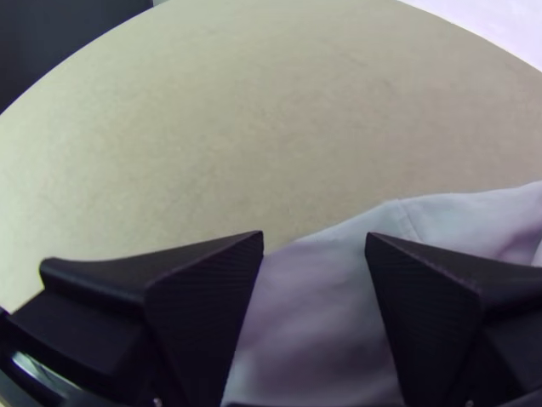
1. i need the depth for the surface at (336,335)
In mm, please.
~96mm
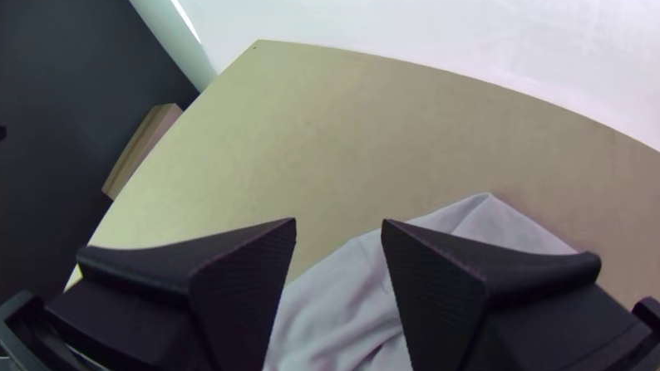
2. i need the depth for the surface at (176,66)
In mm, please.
~1228mm
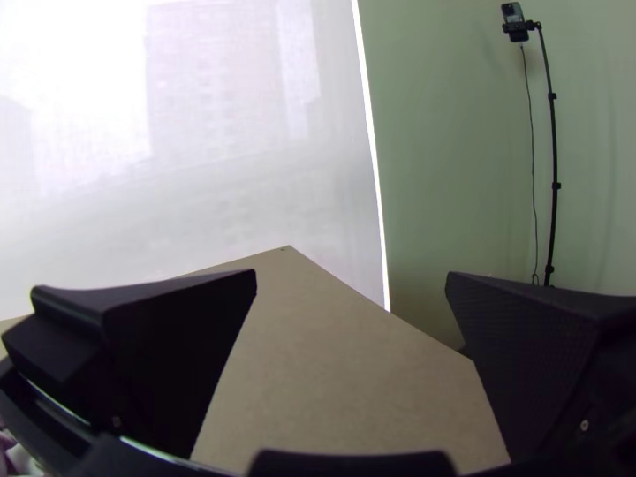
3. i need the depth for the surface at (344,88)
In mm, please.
~646mm
